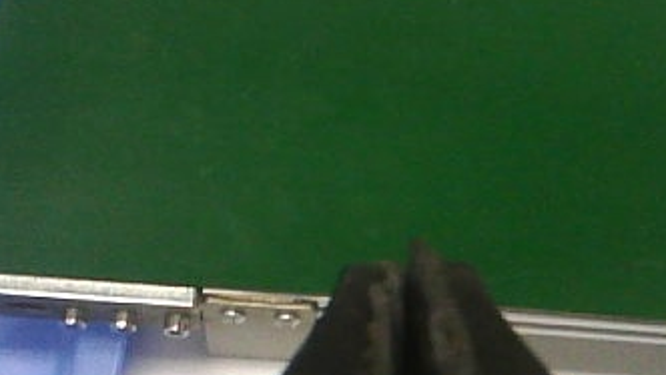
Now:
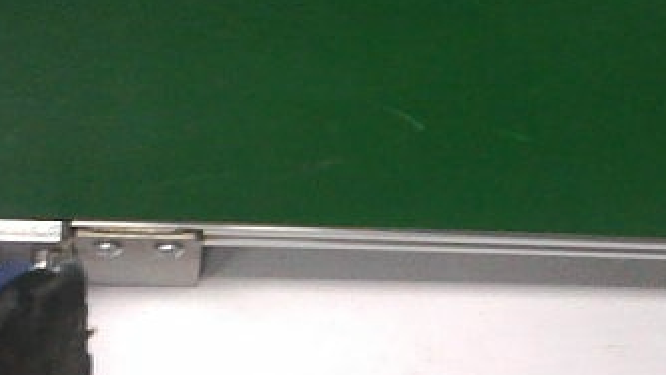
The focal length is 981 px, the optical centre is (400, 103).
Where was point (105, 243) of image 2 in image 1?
[230, 311]
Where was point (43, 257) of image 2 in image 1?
[175, 322]
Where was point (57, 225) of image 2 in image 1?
[190, 292]
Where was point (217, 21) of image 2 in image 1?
[332, 116]
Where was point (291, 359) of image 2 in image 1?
out of view
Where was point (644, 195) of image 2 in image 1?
out of view
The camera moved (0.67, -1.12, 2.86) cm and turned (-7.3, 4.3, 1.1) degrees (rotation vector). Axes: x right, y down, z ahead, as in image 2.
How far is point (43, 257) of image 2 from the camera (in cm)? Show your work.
In image 1: (175, 322)
Lens distortion: small
Without the rotation = (175, 322) rotated by (7.3, -4.3, -1.1) degrees = (104, 202)
Disparity in x = 104 - 43 = 61 px
Pixels from centre = 104 - 400 = -296 px
Depth = (focal length · move right - pixels from centre · move ahead) / disparity = (981 · 0.67 - (-296) · 2.86) / 61 = (657.27 - (-846.56)) / 61 = 1503.83 / 61 = 24.7 cm
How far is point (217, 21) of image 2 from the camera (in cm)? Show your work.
In image 1: (332, 116)
Lens distortion: small
Without the rotation = (332, 116) rotated by (7.3, -4.3, -1.1) degrees = (256, -8)
Disparity in x = 256 - 217 = 39 px
Pixels from centre = 256 - 400 = -144 px
Depth = (focal length · move right - pixels from centre · move ahead) / disparity = (981 · 0.67 - (-144) · 2.86) / 39 = (657.27 - (-411.84)) / 39 = 1069.11 / 39 = 27.4 cm
